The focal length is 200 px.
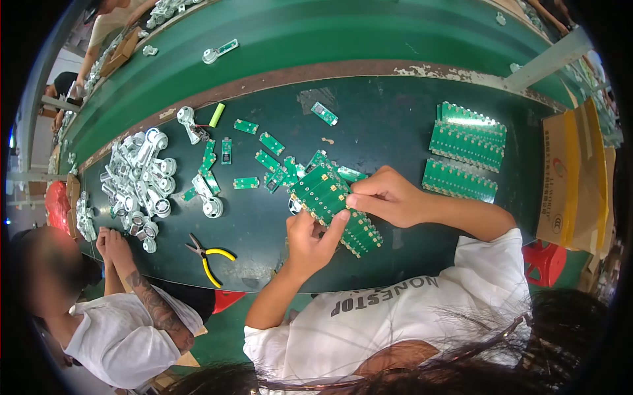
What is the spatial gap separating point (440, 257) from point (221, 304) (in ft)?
2.665

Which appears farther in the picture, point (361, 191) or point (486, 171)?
point (486, 171)

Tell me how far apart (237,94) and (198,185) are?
198mm

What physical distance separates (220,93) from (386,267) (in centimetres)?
47.7

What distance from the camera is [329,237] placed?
0.242 metres

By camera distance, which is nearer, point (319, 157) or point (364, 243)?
point (364, 243)

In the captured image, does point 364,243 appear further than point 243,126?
No

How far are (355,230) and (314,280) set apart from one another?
5.61 inches

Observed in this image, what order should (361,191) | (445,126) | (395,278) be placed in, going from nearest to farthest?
(361,191), (445,126), (395,278)

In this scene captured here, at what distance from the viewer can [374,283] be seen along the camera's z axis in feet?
1.134

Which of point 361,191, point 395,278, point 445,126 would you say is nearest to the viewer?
point 361,191

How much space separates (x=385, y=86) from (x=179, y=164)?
0.451 meters

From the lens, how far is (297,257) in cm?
24.9

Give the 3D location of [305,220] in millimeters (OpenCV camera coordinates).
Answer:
(-15, 31, 231)

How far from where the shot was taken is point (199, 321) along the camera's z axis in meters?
0.516

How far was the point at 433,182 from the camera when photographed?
1.045ft

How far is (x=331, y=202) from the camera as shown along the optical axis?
0.236 meters

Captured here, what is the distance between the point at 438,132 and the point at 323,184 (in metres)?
0.235

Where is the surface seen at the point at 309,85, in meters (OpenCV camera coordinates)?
(-0.016, -0.200, 0.338)

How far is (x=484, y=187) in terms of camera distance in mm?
300

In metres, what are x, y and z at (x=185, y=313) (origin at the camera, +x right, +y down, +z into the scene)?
(-0.439, 0.397, 0.480)

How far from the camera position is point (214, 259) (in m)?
0.369

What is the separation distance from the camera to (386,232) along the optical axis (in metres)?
0.336
